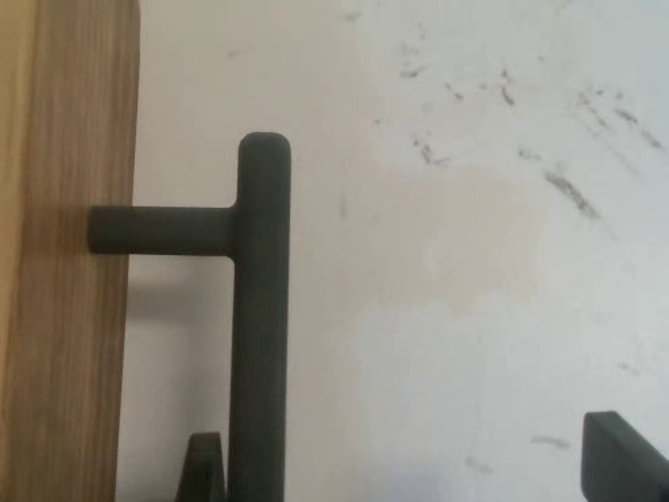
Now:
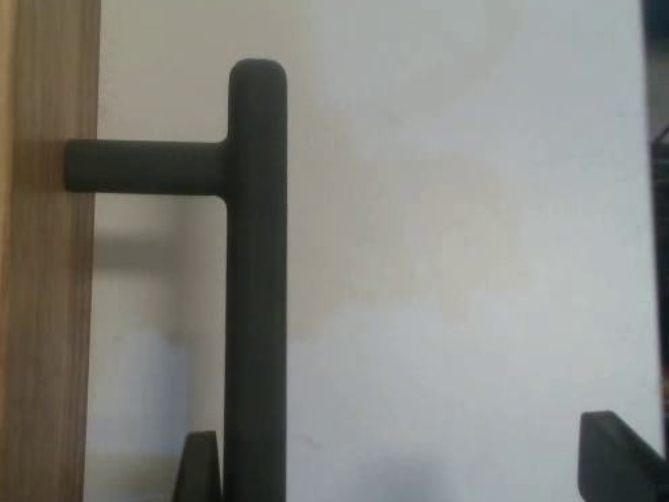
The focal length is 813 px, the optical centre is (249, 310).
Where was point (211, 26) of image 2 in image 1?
out of view
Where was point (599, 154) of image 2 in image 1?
out of view
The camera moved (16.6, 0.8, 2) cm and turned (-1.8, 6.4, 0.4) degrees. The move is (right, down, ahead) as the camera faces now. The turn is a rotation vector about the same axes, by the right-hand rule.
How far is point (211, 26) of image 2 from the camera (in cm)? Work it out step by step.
Match in image 1: out of view, so can't triangulate
Estimated depth ~ 27.9 cm
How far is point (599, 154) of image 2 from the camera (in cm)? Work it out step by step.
Match in image 1: out of view, so can't triangulate
Estimated depth ~ 28.1 cm
